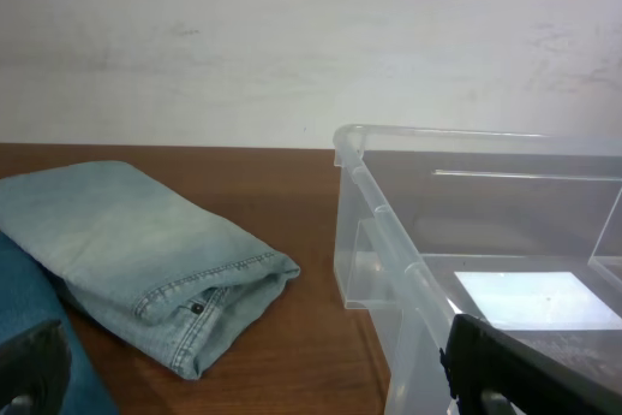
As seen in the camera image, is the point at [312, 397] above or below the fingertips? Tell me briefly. In the camera image, the point at [312, 397] is below the fingertips.
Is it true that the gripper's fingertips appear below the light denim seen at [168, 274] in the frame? Yes.
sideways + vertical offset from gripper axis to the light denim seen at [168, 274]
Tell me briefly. Move the gripper 6.9 cm left and 10.5 cm down.
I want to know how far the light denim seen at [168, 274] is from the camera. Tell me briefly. It's roughly 29.0 cm from the lens.
